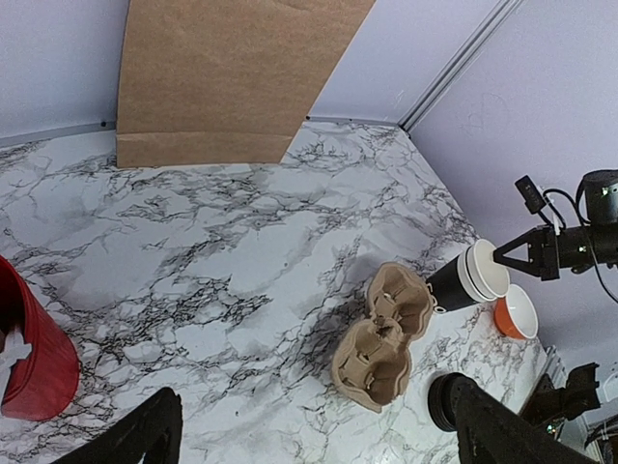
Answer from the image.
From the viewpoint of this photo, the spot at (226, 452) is 0.27 metres away.
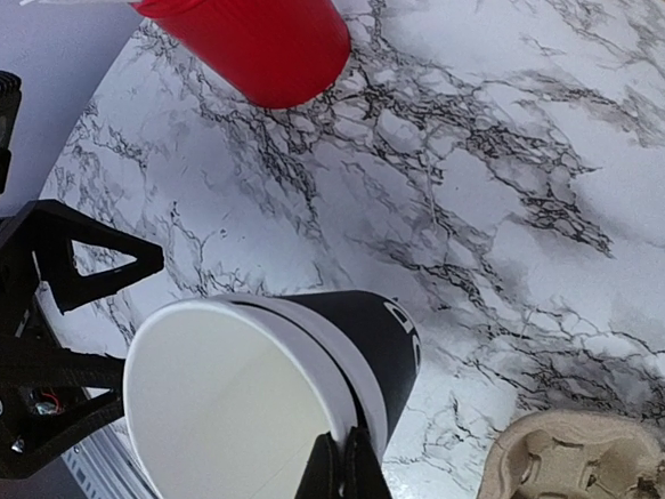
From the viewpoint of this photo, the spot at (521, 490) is 0.20 metres away.
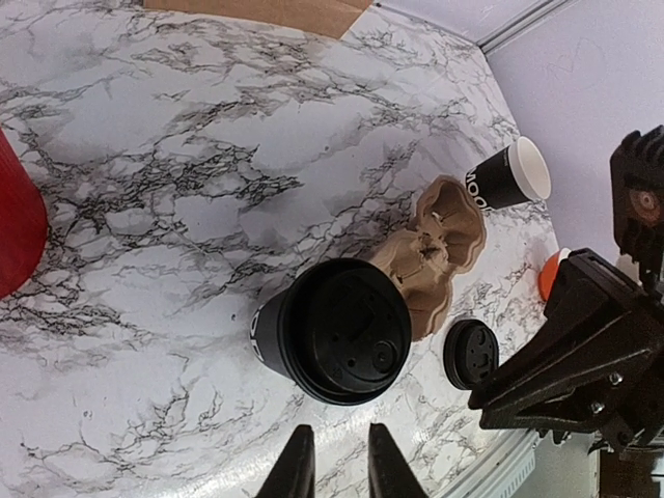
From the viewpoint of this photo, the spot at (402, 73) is 0.47 metres away.
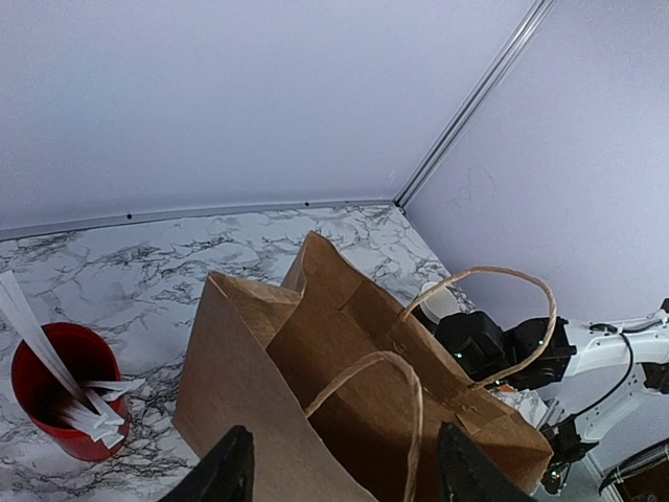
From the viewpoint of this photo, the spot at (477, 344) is 0.38 metres away.
